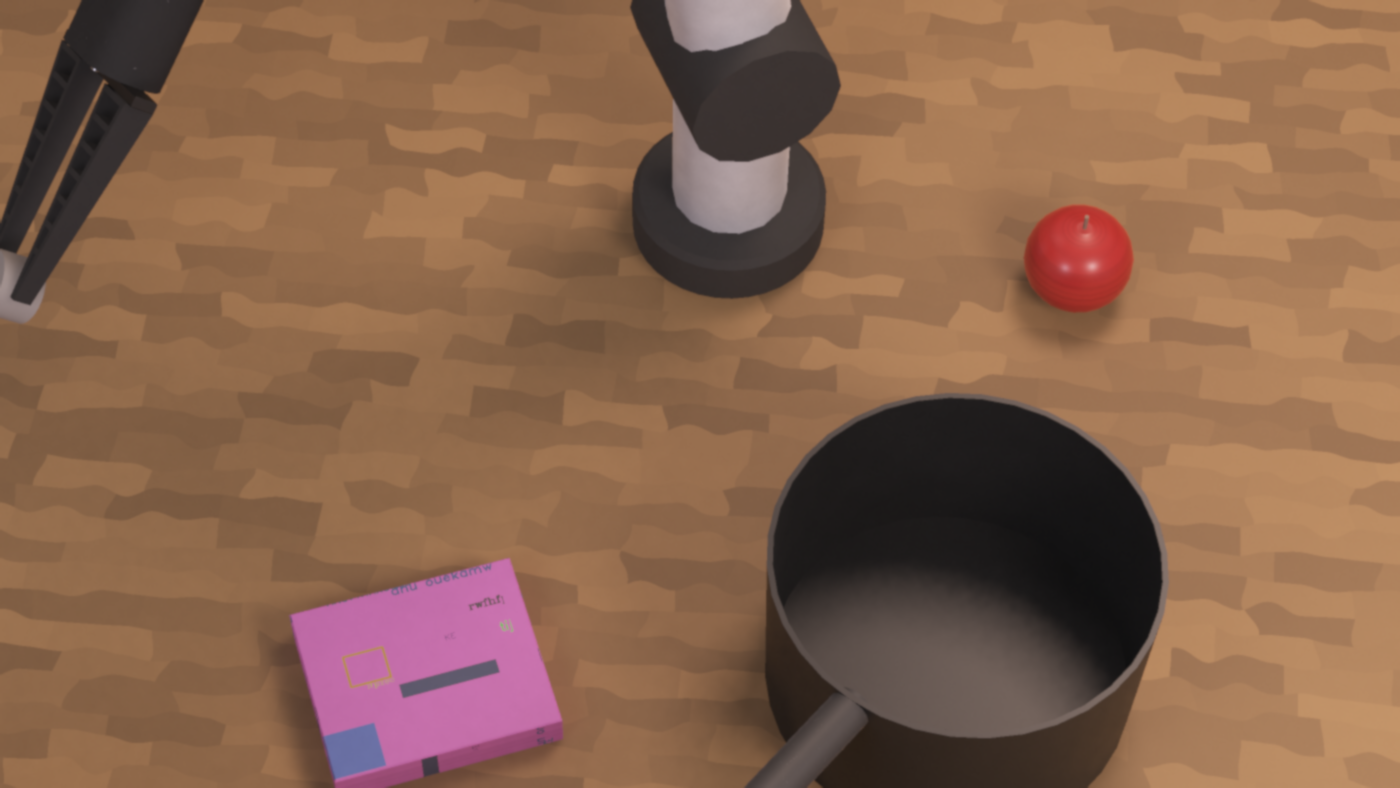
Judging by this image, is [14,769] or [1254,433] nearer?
[14,769]

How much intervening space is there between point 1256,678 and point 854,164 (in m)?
0.401

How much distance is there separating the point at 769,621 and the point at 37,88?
23.76 inches

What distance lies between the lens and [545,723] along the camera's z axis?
150.5 centimetres

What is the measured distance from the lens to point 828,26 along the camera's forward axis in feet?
5.918

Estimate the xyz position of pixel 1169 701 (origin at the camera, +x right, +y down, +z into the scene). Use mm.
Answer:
(247, 162, 1541)

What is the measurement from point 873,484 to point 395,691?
0.275m

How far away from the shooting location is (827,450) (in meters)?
1.500

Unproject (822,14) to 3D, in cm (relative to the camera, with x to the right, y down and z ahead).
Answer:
(7.6, -23.5, 180.9)

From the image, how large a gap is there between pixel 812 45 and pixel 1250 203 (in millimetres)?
334

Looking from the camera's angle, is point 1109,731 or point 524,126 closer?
point 1109,731

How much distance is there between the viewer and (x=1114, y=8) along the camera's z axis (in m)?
1.816

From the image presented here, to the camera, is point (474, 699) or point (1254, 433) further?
point (1254, 433)

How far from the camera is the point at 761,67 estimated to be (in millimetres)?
1531

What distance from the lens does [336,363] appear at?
165.6 centimetres

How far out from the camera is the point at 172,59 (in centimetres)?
146.9

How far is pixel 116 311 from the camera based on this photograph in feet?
5.493
